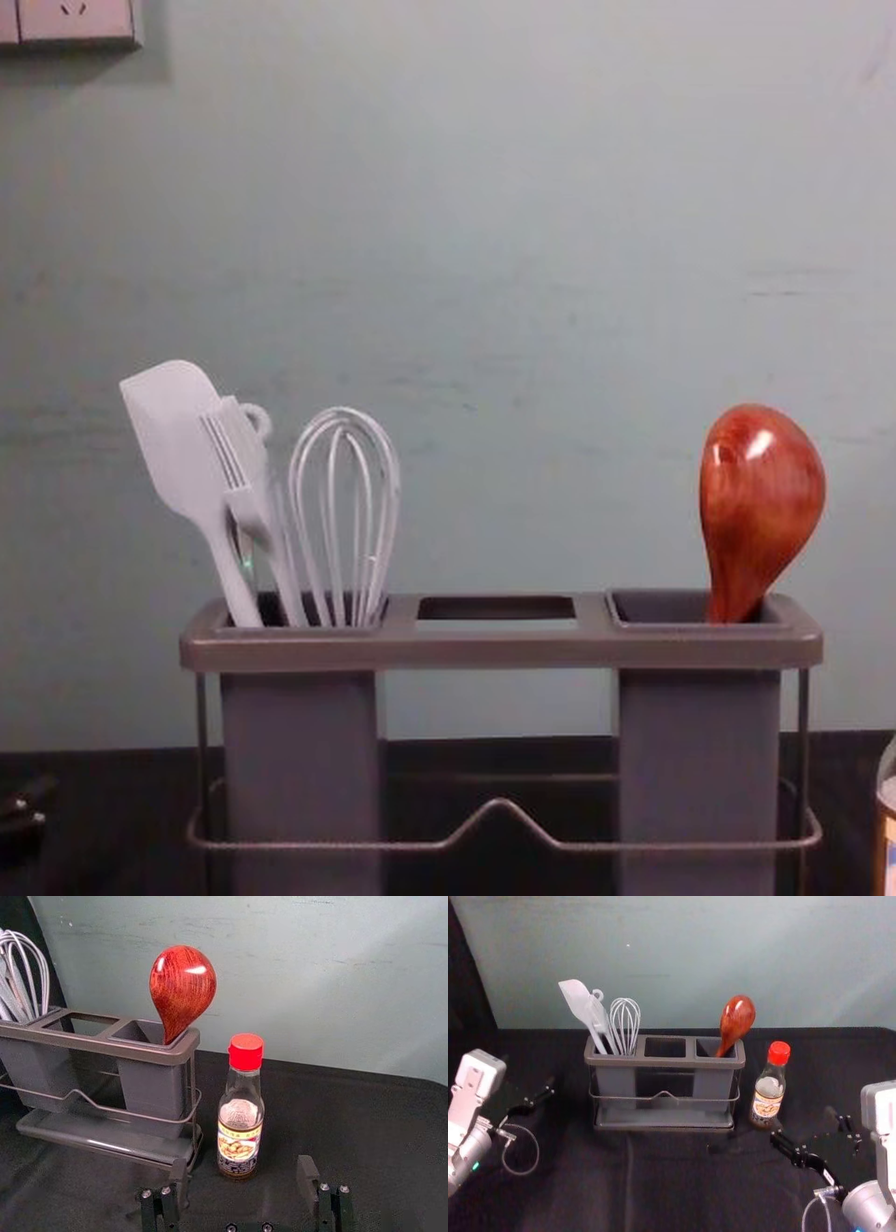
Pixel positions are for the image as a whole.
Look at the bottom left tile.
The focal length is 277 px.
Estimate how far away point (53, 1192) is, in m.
0.294
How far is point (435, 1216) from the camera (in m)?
0.295
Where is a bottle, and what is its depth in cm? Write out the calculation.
Position in the image: (239, 1135)
Edge pixels: (219, 1102), (264, 1107)
Size in the image = √((264 − 219)² + (1107 − 1102)²) = 45 px
Physical size ≈ 4.3 cm
Distance from the camera = focal length × physical size / size in the image = 277 × 4.3 / 45 = 26.5 cm
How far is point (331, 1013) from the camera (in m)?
0.770
